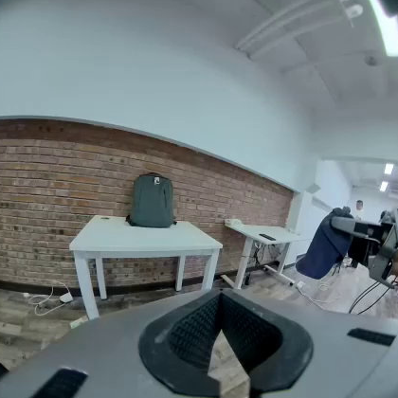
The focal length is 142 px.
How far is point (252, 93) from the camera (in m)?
1.233
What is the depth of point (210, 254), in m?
0.866
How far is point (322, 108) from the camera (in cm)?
184.0
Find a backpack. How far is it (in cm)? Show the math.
Location: (151, 201)
Opposite edges: (131, 200), (172, 200)
Size in pixels = 172 - 131 = 41 px
Real size ~ 28.2 cm
Distance = focal length * real size / size in pixels = 142 * 28.2 / 41 = 97.7 cm
